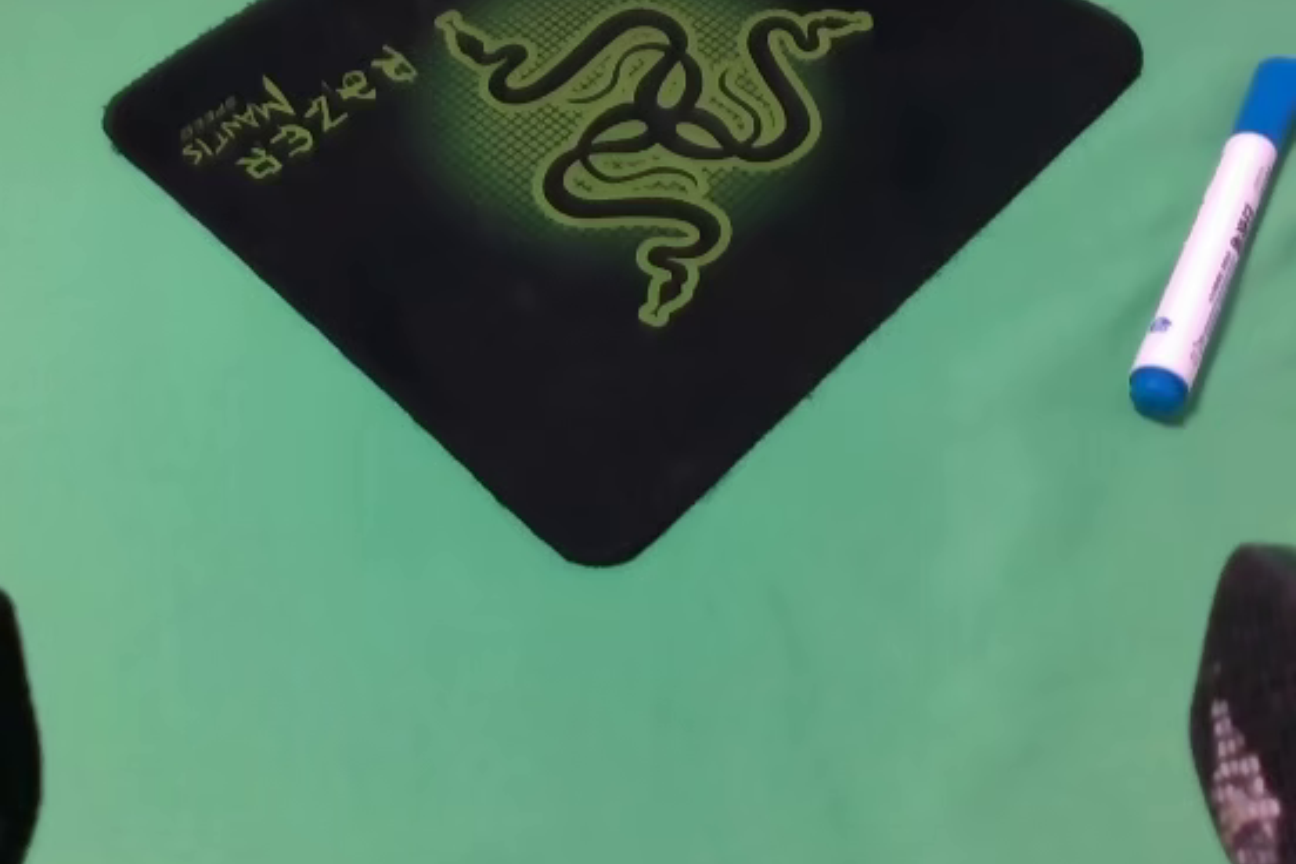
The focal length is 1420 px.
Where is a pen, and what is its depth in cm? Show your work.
Location: (1210, 240)
Edge pixels: (1192, 226), (1248, 248)
Size in pixels = √((1248 − 1192)² + (248 − 226)²) = 60 px
Physical size ≈ 1.8 cm
Distance = focal length × physical size ÷ size in pixels = 1420 × 1.8 ÷ 60 = 42.6 cm
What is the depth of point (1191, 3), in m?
0.501
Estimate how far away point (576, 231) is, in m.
0.452
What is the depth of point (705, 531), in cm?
39.3
